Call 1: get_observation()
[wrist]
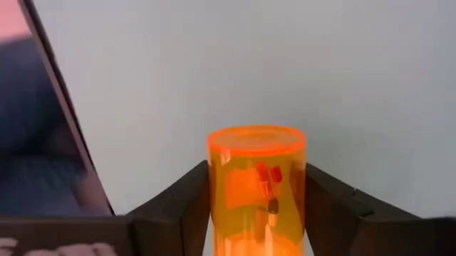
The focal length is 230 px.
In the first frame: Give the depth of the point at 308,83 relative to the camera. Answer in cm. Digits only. 12.3
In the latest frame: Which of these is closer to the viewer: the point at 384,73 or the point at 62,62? point at 384,73
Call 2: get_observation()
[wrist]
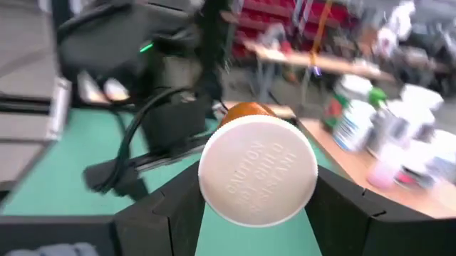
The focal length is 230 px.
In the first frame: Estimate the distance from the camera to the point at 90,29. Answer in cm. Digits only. 16.0
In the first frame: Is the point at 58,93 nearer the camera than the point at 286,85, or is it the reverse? point at 286,85
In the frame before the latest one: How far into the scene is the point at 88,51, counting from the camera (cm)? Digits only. 16.3
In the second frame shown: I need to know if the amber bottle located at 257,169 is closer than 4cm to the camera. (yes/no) No
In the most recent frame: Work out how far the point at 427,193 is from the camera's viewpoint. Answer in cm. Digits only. 35.3
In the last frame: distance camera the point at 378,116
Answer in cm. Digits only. 38.2
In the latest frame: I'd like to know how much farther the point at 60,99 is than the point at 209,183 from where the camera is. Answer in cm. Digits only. 45.5
